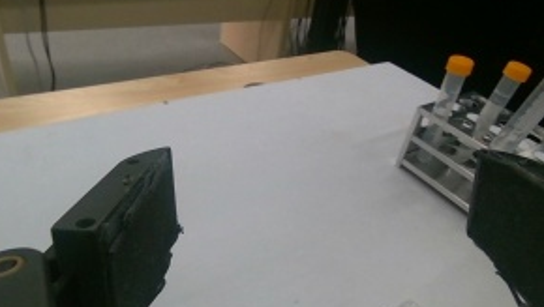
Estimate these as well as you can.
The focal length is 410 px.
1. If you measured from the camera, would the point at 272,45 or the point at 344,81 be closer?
The point at 344,81
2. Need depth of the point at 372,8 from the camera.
152.7 cm
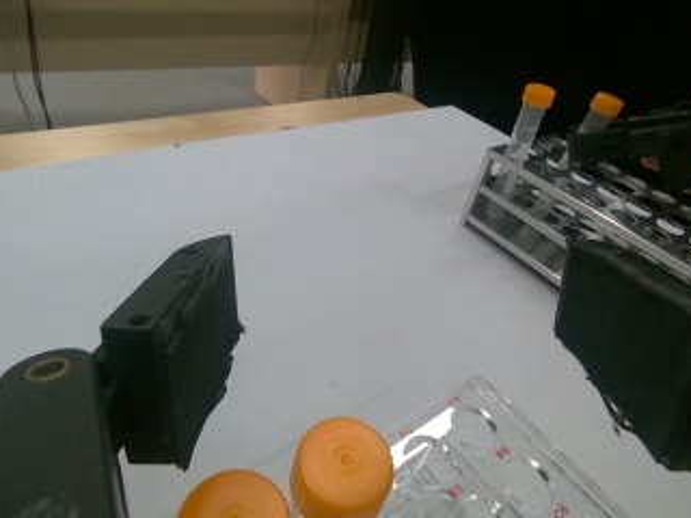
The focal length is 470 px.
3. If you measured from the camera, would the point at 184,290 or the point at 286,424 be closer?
The point at 184,290
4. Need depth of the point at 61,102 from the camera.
196.8 cm
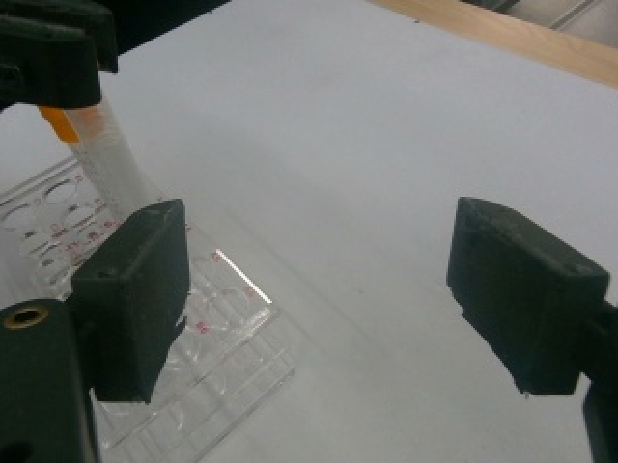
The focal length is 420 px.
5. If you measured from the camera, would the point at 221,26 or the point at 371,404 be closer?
The point at 371,404
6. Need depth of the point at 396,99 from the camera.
36.2 cm
